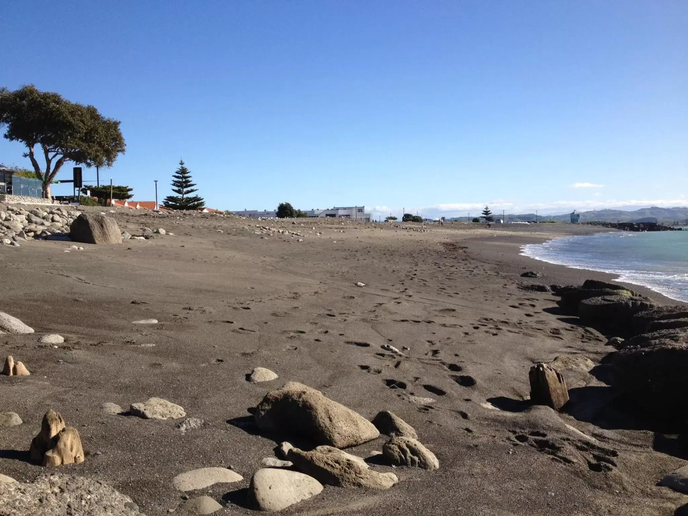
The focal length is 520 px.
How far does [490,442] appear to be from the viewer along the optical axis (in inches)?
158

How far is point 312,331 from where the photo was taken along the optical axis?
6996 millimetres

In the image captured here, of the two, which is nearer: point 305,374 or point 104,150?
point 305,374

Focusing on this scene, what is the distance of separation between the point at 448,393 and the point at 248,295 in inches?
190

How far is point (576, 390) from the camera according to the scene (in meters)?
5.55

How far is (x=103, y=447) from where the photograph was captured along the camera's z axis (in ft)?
10.0

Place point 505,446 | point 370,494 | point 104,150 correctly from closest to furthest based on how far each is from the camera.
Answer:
point 370,494 → point 505,446 → point 104,150

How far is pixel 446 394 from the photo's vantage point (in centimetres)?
508

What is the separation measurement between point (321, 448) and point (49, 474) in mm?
1467

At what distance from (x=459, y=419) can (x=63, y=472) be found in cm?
303

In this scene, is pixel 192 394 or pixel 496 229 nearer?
pixel 192 394

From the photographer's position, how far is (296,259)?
1566cm

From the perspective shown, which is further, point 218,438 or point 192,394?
point 192,394

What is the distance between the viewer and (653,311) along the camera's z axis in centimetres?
803

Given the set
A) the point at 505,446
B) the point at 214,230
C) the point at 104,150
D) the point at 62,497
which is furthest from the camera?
the point at 104,150

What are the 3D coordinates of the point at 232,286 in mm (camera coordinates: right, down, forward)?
(-2049, 527, 9602)

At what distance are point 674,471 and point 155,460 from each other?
11.3ft

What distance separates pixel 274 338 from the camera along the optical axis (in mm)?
6418

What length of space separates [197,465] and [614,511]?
2.47 metres

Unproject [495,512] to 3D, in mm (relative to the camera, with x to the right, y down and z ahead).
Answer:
(848, 1425, 2926)

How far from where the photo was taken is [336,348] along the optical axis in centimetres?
624

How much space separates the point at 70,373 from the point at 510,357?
4.97 metres

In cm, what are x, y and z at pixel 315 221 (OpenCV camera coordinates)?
(-219, -281, 3994)
